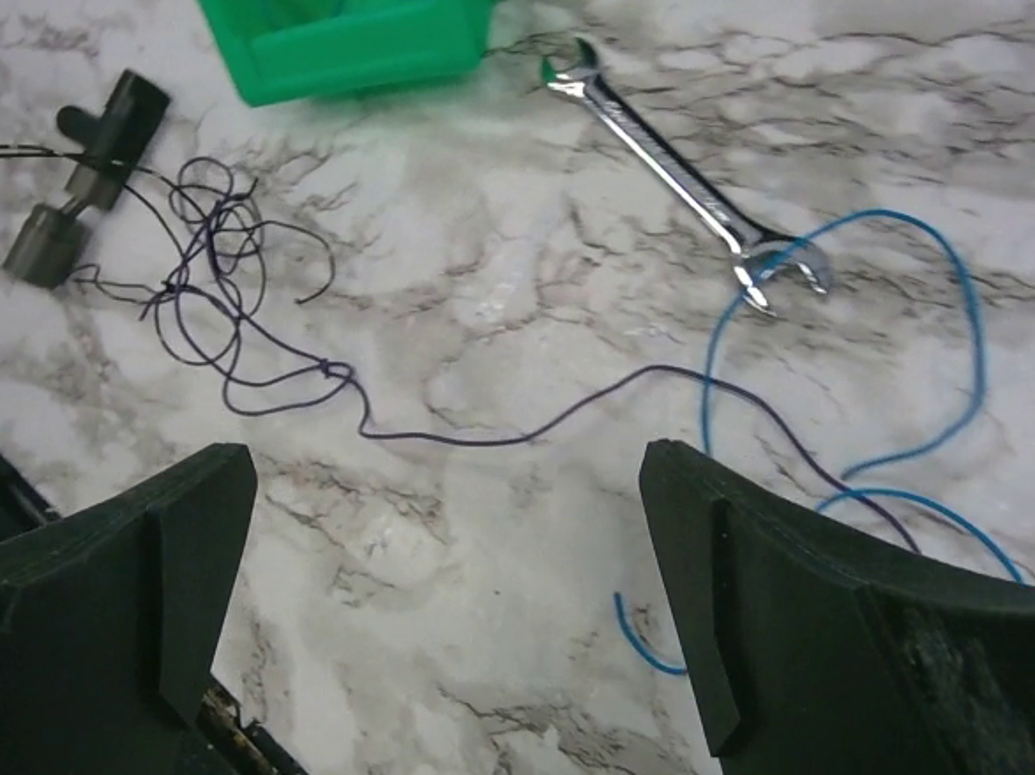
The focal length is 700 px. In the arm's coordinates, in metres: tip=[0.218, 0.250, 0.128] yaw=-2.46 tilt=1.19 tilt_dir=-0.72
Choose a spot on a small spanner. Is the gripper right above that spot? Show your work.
Small spanner: pixel (755, 246)
Going straight down, the gripper lands at: (582, 500)
Error right in the picture ≈ 0.069 m
Error up in the picture ≈ 0.085 m
Picture right, in the arm's axes = (cos(yaw), sin(yaw)) = (cos(-2.46), sin(-2.46)) = (-0.777, -0.630)
Picture up, in the arm's axes = (-sin(yaw), cos(yaw)) = (0.630, -0.777)
Move = error right * picture right + error up * picture up = 0.069 * (-0.777, -0.630) + 0.085 * (0.630, -0.777) = (0.000, -0.110) m
Target = tip + move = (0.218, 0.250) + (0.000, -0.110) = (0.218, 0.140) m
Length of the move = sqrt(0.000^2 + (-0.110)^2) = 0.110 m
Lined up (within 0.02 m)? 0.110 >= 0.02, so no
